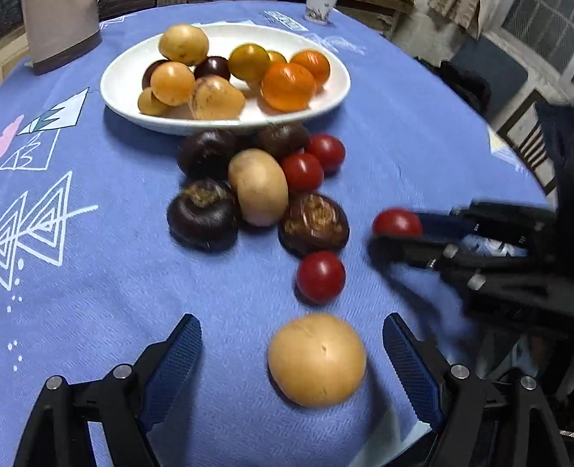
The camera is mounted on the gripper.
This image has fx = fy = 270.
Question: Give the depth of point (286, 259) relative to the camera. Use inches.
Answer: 6.3 in.

Question: How far into the scene is point (207, 170), counting from the camera, in inches?
Answer: 6.4 in.

Question: Which is nearer to the camera, would you say: point (223, 54) or point (415, 320)?
Answer: Point (415, 320).

Question: For this image, determine the depth of point (383, 311). Use inches.
Answer: 5.9 in.

Question: Say how far point (415, 320) is from point (207, 170). Use inches.
Answer: 6.4 in.

Question: Which is closer to where the photo was taken from, point (283, 450) or point (461, 156)?
Answer: Point (283, 450).

Question: Measure how far point (223, 54) and point (383, 311) are from each other. Use inches.
Answer: 13.3 in.

Question: Kindly provide the distance between point (461, 156) and point (283, 450). Use inches.
Answer: 13.4 in.

